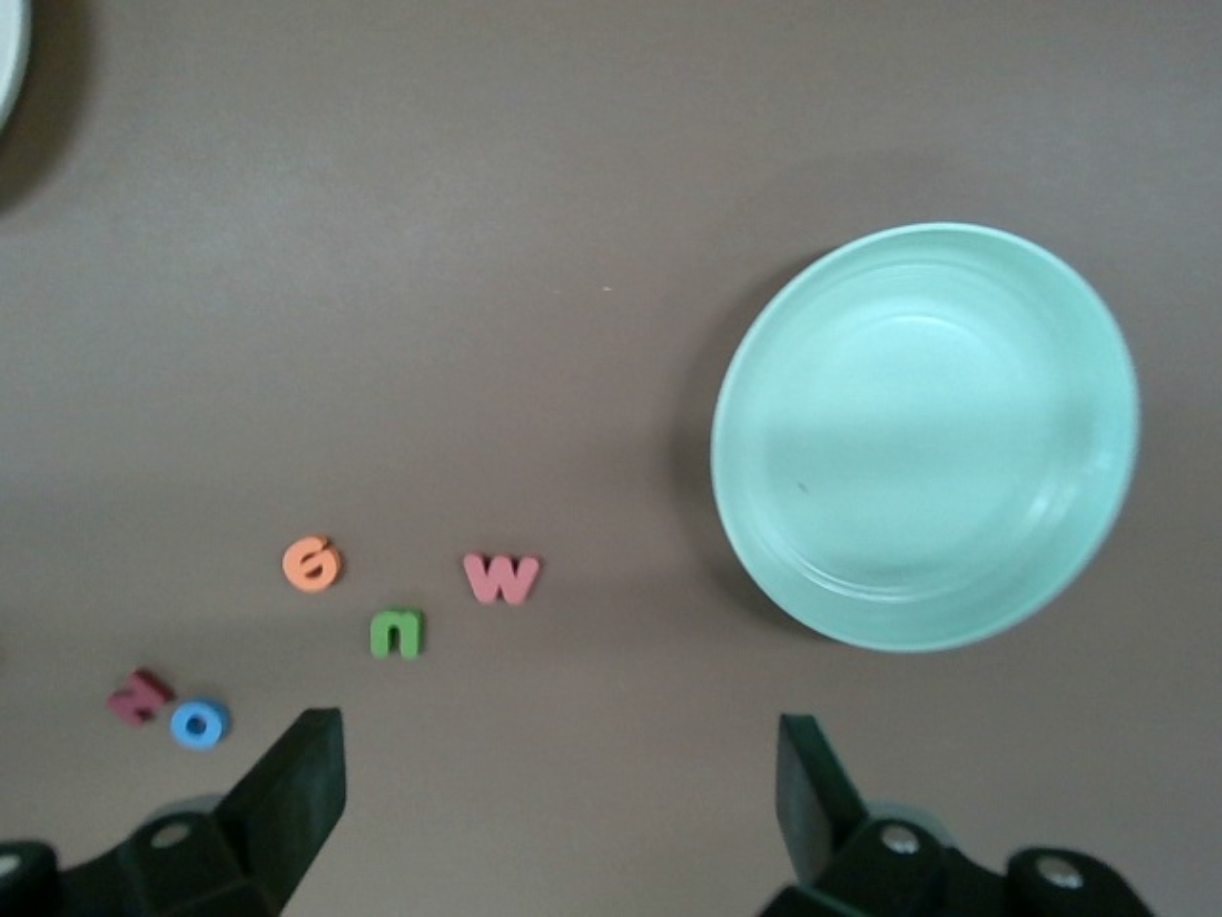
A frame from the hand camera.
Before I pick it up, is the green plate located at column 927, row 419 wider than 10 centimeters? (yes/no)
yes

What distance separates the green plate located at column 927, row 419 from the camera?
356 millimeters

